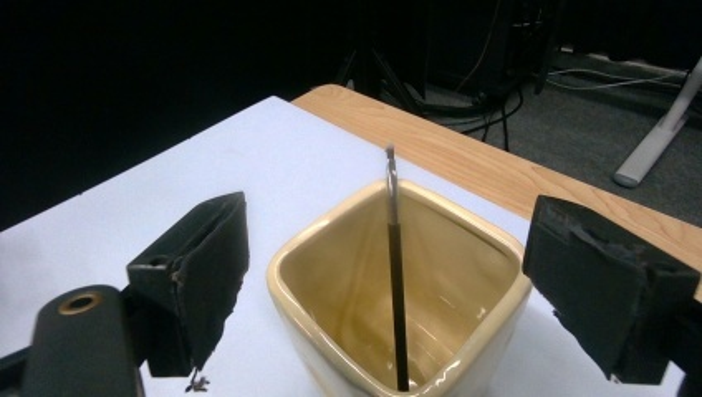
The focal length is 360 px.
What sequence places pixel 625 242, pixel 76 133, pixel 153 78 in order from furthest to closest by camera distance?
pixel 153 78 → pixel 76 133 → pixel 625 242

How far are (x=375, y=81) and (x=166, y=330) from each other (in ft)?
4.896

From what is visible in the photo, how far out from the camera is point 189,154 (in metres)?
0.403

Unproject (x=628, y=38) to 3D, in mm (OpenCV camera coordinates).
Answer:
(1270, -729, 1633)

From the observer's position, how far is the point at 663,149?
121.0 cm

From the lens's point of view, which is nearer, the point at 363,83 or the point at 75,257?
the point at 75,257

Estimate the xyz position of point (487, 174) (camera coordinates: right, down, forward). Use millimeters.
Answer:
(138, -24, 361)

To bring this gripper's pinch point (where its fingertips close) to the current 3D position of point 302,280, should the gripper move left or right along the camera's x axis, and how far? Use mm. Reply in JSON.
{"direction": "left", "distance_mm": 30}

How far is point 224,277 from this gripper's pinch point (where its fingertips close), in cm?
5.1

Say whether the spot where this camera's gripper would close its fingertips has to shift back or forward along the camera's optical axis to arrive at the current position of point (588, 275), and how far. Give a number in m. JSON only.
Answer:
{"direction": "back", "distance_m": 0.040}

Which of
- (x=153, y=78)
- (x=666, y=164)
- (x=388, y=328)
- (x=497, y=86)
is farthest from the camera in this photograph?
(x=497, y=86)

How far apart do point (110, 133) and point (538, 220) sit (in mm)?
834

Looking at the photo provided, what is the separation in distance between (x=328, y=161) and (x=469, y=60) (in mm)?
1272

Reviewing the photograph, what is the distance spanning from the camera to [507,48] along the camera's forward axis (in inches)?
52.84

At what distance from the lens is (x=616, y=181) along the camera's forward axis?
115.7 centimetres

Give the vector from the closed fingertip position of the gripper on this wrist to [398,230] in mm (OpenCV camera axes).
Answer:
(13, 8, 49)

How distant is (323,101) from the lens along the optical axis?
495 mm

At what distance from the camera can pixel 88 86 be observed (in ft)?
2.170

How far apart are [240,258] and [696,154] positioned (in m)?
1.662

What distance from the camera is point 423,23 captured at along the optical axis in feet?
4.452

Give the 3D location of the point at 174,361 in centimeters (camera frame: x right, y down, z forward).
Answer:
(-3.2, 3.0, 6.6)

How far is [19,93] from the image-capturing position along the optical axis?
1.909ft

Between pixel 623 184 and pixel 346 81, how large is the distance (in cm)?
102.5

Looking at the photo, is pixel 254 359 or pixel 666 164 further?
pixel 666 164

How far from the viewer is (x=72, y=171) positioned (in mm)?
682

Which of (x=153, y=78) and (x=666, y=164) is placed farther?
(x=666, y=164)
